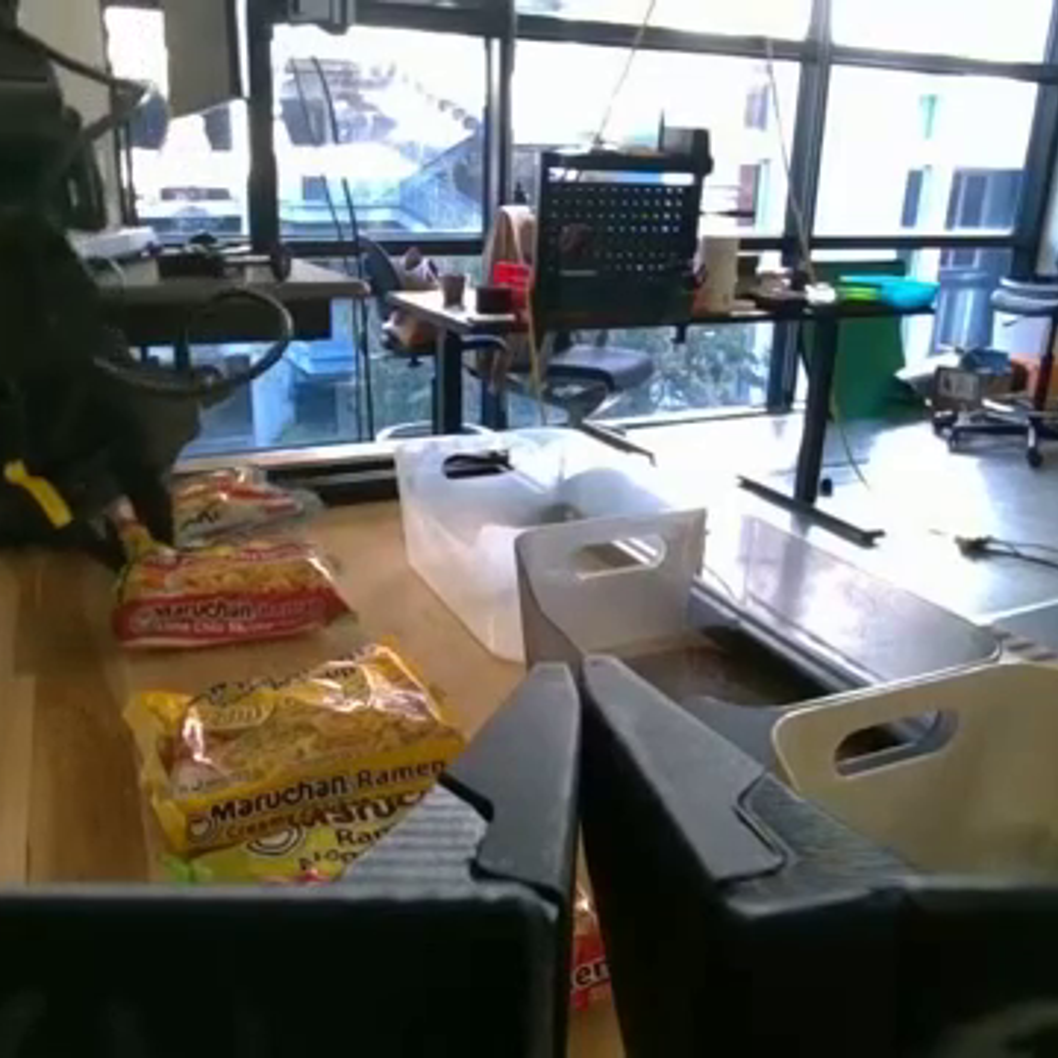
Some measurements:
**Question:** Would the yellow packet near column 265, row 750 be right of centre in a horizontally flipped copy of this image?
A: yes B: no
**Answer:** A

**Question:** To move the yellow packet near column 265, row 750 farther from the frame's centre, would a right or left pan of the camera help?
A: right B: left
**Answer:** A

